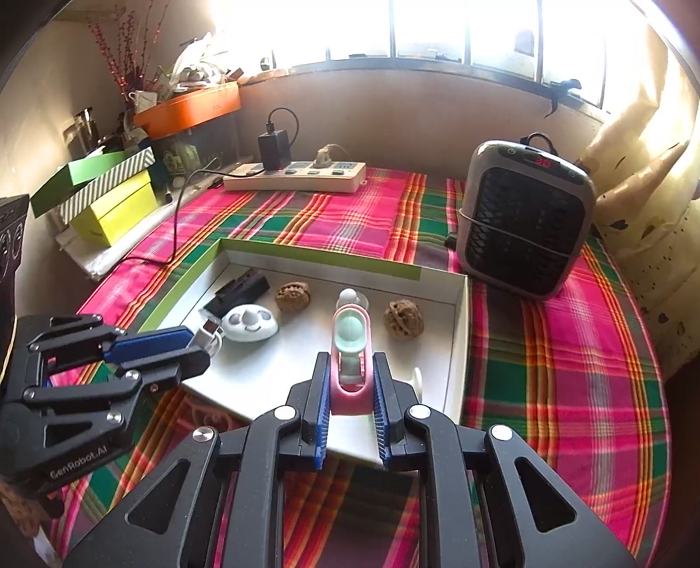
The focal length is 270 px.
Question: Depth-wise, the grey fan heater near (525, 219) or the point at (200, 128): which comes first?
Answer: The grey fan heater near (525, 219)

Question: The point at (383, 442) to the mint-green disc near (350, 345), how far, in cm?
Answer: 4.7 centimetres

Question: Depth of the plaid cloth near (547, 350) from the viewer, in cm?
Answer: 18.2 centimetres

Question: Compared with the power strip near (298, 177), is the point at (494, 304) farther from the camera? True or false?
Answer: False

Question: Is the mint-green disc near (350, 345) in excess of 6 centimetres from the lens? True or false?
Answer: True

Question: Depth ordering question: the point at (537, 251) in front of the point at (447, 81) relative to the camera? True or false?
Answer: True

